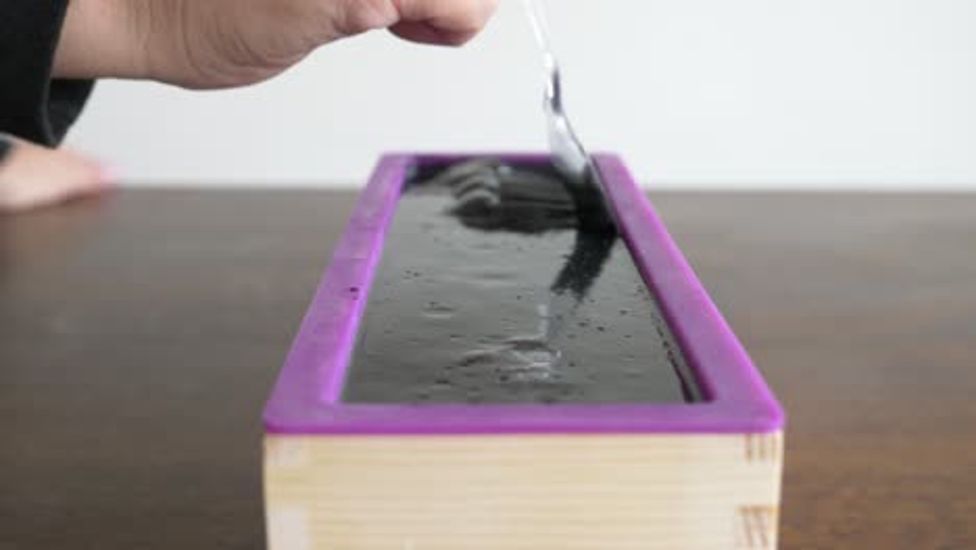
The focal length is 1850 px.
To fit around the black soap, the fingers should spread 7.0 cm.
